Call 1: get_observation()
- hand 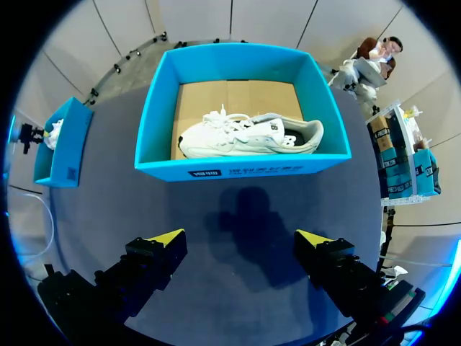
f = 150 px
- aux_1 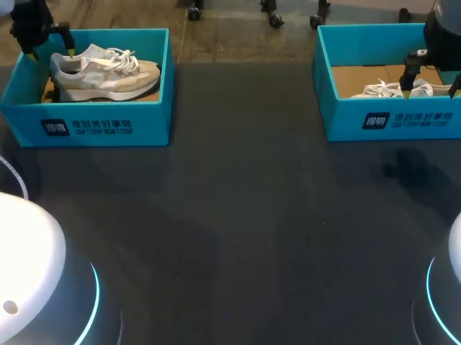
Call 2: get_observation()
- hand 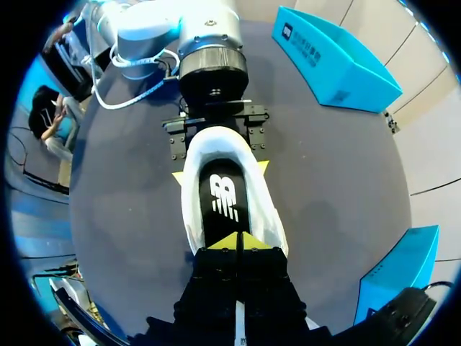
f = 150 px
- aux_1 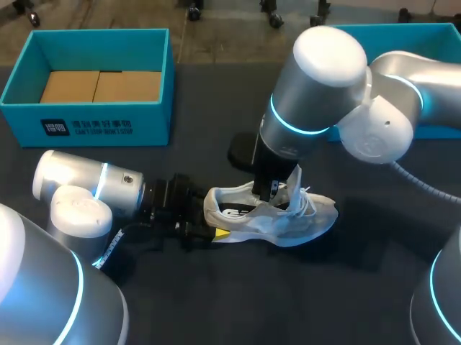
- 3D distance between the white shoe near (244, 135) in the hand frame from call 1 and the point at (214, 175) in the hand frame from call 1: 100 mm.
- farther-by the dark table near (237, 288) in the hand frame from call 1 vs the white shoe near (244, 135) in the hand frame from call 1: 47 mm.
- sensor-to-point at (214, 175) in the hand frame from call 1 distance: 296 mm.
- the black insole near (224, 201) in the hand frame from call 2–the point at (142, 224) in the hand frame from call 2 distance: 153 mm.
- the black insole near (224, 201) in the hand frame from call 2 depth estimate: 165 mm.
